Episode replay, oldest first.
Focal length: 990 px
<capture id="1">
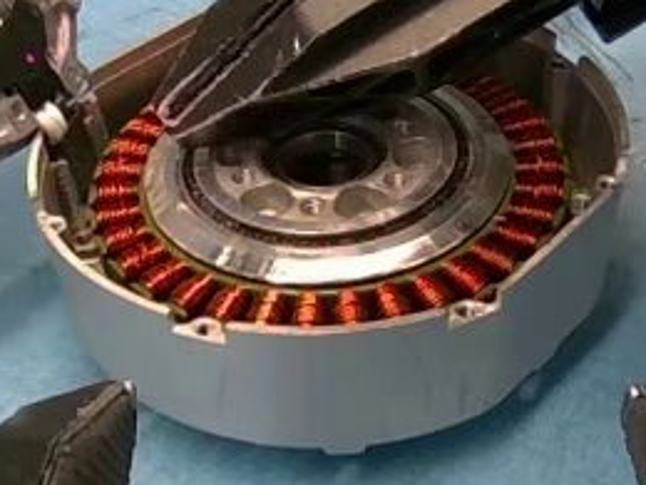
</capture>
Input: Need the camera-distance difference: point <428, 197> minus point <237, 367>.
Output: 0.022 meters
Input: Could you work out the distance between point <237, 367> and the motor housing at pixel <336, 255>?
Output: 0.024 meters
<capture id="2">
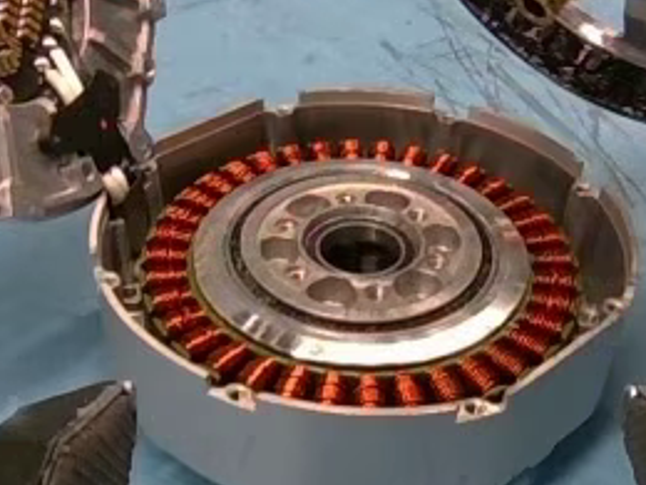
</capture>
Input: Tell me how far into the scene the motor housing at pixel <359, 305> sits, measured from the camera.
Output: 0.163 meters
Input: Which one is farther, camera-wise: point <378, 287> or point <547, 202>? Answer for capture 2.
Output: point <547, 202>
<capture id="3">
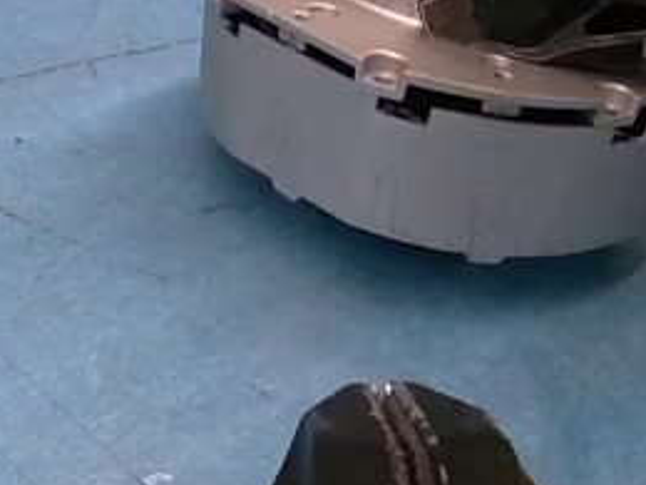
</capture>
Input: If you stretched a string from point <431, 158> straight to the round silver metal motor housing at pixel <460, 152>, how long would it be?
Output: 0.005 meters
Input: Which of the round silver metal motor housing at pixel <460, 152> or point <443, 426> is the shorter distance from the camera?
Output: point <443, 426>
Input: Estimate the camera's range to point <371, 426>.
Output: 0.084 meters
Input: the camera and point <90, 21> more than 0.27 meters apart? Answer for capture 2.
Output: no
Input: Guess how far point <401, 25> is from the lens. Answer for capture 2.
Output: 0.321 meters
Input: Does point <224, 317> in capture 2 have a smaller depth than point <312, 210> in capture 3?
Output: yes
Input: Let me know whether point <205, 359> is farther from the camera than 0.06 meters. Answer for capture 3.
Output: yes
